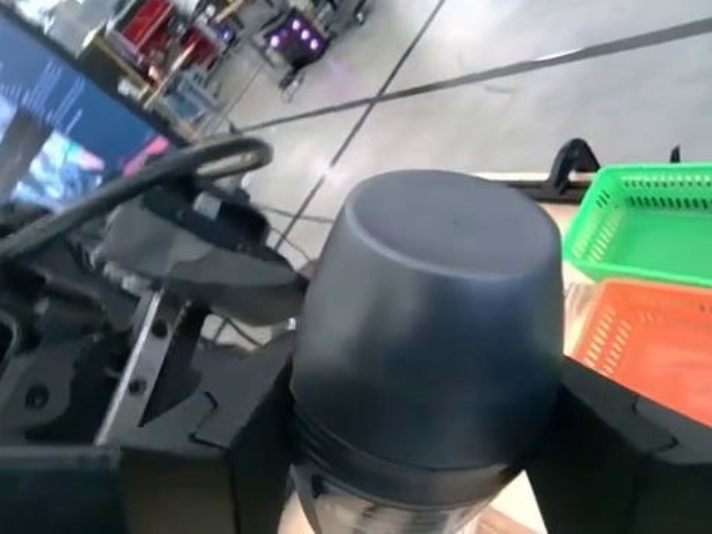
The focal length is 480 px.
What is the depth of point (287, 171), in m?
3.485
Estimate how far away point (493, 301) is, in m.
0.067
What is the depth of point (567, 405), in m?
0.075
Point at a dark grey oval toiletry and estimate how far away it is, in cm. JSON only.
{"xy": [432, 297], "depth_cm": 6.7}
